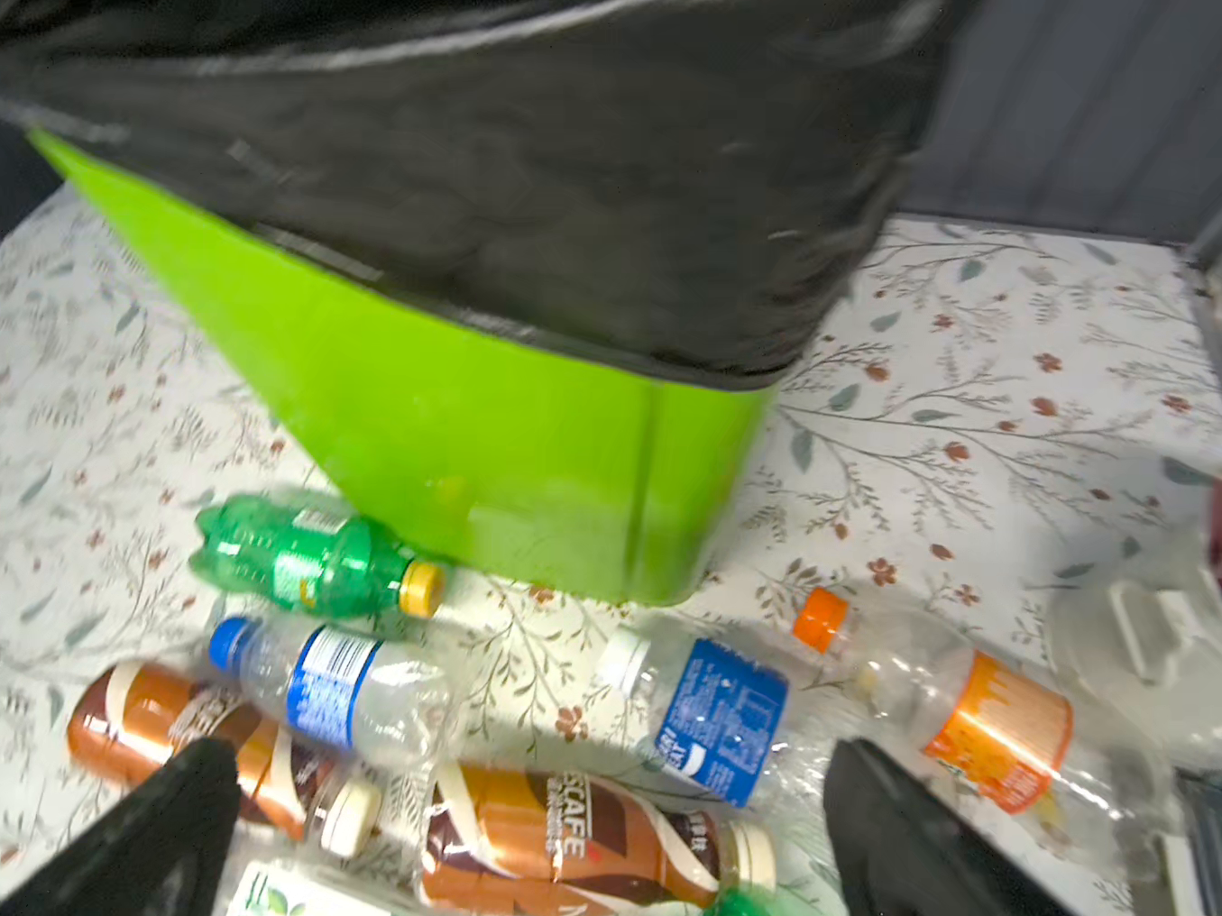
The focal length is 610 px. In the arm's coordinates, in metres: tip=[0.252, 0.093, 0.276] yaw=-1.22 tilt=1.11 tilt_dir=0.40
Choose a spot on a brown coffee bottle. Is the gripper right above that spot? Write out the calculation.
Brown coffee bottle: at (569, 837)
Spot straight below the gripper: (578, 856)
Offset right in the picture: about -0.003 m
Offset up in the picture: about 0.006 m
Picture right, in the arm's axes = (cos(yaw), sin(yaw)) = (cos(-1.22), sin(-1.22)) = (0.344, -0.939)
Picture up, in the arm's axes = (-sin(yaw), cos(yaw)) = (0.939, 0.344)
Move = offset right * picture right + offset up * picture up = -0.003 * (0.344, -0.939) + 0.006 * (0.939, 0.344) = (0.005, 0.005) m
Goal = tip + move = (0.252, 0.093) + (0.005, 0.005) = (0.257, 0.098) m
Length of the move = sqrt(0.005^2 + 0.005^2) = 0.007 m
Lined up (within 0.02 m)? 0.007 < 0.02, so yes
